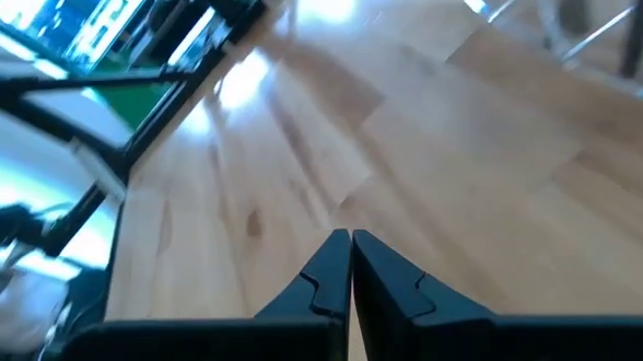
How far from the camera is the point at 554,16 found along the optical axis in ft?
0.677

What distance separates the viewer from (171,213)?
44.4 centimetres

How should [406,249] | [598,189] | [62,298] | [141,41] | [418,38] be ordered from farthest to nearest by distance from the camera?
[62,298]
[141,41]
[418,38]
[406,249]
[598,189]

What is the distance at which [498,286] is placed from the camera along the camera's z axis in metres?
0.157

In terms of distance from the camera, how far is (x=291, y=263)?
0.832ft

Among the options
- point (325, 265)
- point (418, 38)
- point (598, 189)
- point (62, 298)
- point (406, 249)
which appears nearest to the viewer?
point (325, 265)

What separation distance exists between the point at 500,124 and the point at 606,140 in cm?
5.0

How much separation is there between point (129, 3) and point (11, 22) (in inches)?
34.17

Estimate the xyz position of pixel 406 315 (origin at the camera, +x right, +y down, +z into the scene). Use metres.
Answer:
(0.014, 0.023, 0.060)

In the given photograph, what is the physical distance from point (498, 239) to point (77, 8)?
12.042 ft

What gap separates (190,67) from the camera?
656 millimetres

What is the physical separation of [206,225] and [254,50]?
0.302 metres

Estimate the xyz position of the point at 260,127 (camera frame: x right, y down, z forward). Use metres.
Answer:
(-0.068, -0.059, 0.397)

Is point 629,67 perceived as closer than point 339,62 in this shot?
Yes

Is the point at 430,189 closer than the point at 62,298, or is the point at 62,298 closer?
the point at 430,189

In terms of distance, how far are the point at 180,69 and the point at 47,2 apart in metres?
3.085

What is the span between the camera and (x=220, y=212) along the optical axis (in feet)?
1.184

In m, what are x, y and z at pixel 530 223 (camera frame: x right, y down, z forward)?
(0.095, 0.020, 0.161)

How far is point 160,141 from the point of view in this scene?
0.647 meters

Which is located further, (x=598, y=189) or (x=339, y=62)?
(x=339, y=62)

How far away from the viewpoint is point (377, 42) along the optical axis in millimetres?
323

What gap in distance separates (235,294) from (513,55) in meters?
0.256

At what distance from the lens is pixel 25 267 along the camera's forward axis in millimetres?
1516
